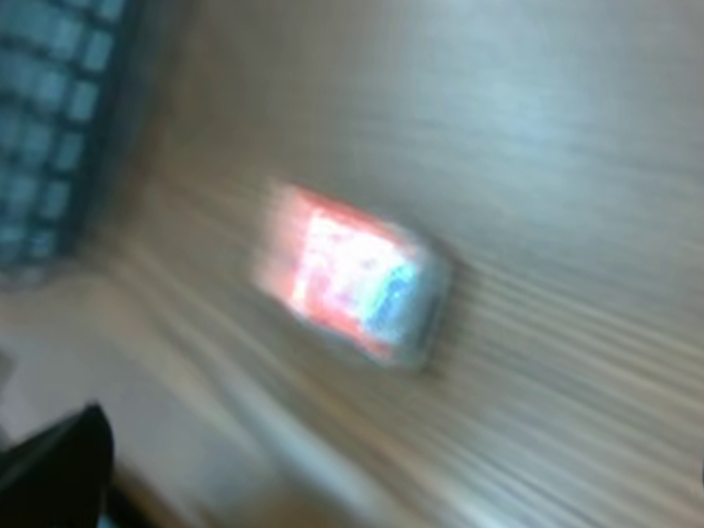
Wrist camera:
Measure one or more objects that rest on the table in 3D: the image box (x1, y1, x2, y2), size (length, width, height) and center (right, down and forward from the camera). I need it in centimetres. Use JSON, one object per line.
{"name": "red and white packet", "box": [254, 184, 448, 367], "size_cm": [13.6, 6.6, 3.1], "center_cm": [-1.2, 0.2, 31.1]}

